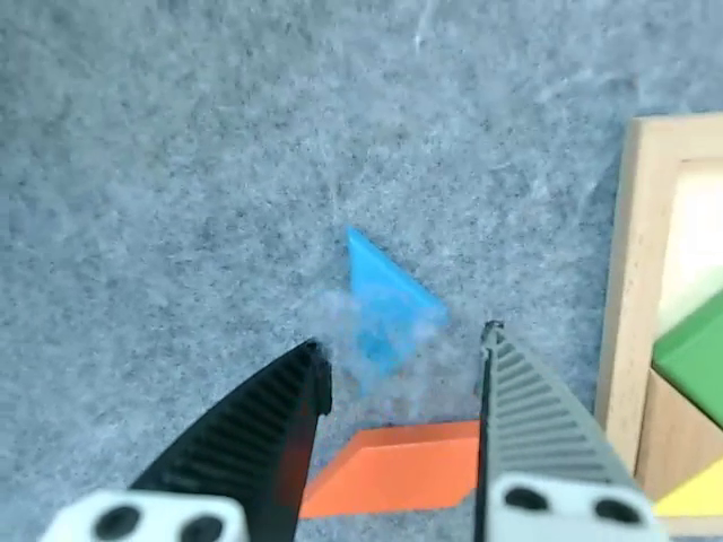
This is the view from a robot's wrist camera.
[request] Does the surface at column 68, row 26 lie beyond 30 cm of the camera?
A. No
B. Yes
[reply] A.
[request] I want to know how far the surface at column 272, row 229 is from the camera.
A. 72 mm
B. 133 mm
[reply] B.
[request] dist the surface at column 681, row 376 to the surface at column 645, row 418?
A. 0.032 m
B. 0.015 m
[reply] B.
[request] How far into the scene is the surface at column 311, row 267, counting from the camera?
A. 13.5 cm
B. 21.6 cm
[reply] A.
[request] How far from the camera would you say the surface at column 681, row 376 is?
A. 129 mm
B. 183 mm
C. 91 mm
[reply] A.
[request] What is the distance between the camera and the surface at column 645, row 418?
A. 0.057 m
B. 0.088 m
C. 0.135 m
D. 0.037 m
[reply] C.
